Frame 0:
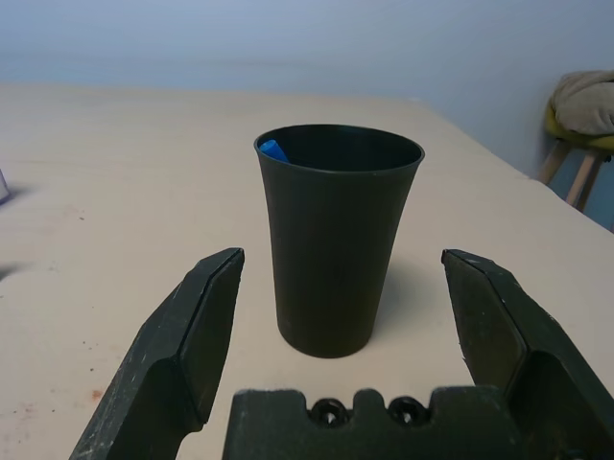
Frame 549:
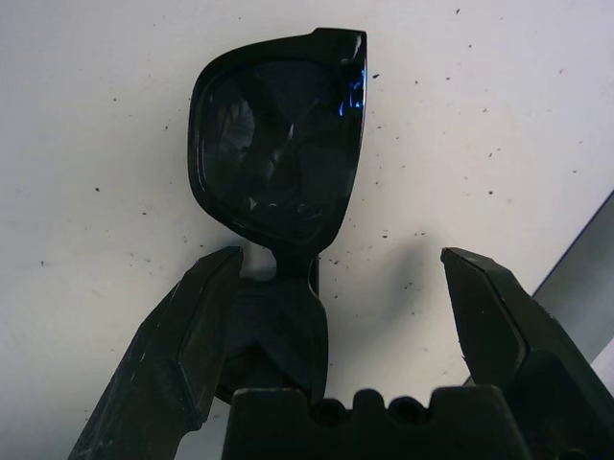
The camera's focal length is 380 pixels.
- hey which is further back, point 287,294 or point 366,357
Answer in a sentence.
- Of point 287,294 and point 366,357, the one farther from the camera is point 366,357.
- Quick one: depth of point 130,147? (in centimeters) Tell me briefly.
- The picture puts point 130,147 at a depth of 11.1 cm.
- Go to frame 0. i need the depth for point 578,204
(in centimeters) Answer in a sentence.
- Seen from the camera, point 578,204 lies at a depth of 133.6 cm.
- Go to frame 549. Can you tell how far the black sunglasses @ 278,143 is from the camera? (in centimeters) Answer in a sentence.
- The estimated depth of the black sunglasses @ 278,143 from the camera is 10.9 cm.
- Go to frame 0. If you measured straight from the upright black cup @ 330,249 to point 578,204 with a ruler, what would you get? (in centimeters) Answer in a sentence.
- The segment joining the upright black cup @ 330,249 and point 578,204 has a length of 151.1 cm.
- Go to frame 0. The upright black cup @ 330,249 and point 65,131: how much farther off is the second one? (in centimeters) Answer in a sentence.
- Taking the upright black cup @ 330,249 as the reference, point 65,131 is farther away by 42.4 cm.
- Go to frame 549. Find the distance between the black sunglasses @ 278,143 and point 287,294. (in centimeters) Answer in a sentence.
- The vector from the black sunglasses @ 278,143 to point 287,294 has a length of 5.0 cm.
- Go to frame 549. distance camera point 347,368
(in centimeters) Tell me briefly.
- The z-distance from the camera to point 347,368 is 16.1 cm.
